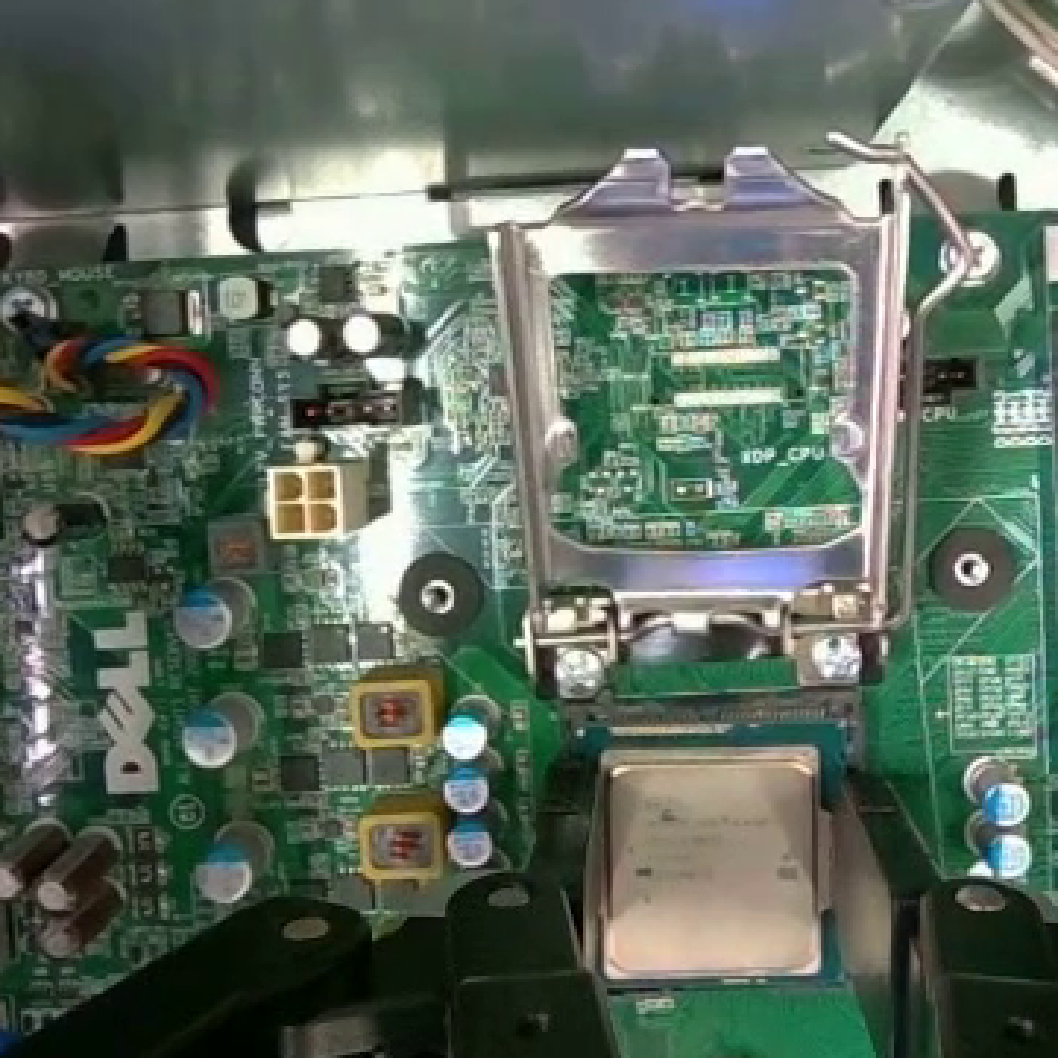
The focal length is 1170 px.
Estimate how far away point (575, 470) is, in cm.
16.0
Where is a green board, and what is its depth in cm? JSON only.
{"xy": [1030, 690], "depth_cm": 16.5}
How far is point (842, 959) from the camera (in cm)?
15.0
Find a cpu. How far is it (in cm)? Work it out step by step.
Pixel: (707, 871)
Endpoints: (707, 750), (711, 981)
Span in the image = √((711 - 707)² + (981 - 750)²) = 231 px
Physical span ≈ 3.3 cm
Distance = focal length × physical span / span in the image = 1170 × 3.3 / 231 = 16.7 cm
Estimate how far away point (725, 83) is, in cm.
11.7
